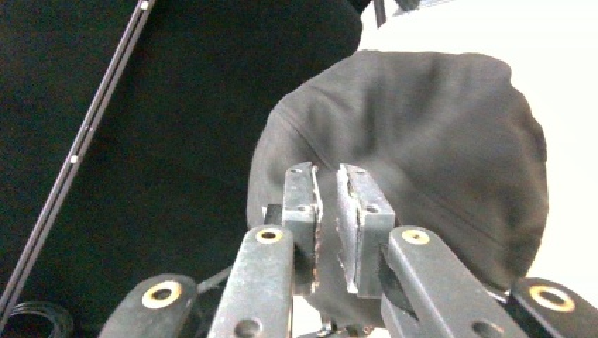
Which of the spot at pixel (x=114, y=172) and the spot at pixel (x=519, y=68) is the camera farther from?
spot at pixel (x=114, y=172)
I need to know: is the spot at pixel (x=217, y=21) over 20 inches from the camera?
Yep.
How far away from the viewer does the spot at pixel (x=272, y=55) sit? Report lengths in inches. Digits only.
47.4
From the camera, how far is the spot at pixel (x=105, y=49)? Report lengths in inches. Digits only.
36.9
Kindly provide the distance between the spot at pixel (x=217, y=21) and the spot at pixel (x=114, y=172). Report lengths in inches. Digits only.
25.4
Tell me the distance from the viewpoint to the spot at pixel (x=83, y=206). Report lengths in inches. Digits only.
41.8
Quick check: how far is the spot at pixel (x=83, y=206) from the spot at pixel (x=272, y=55)? Report lengths in inches. Digits only.
34.6
What's the depth to the spot at pixel (x=250, y=35)? Report lengths in inches. Digits only.
45.0
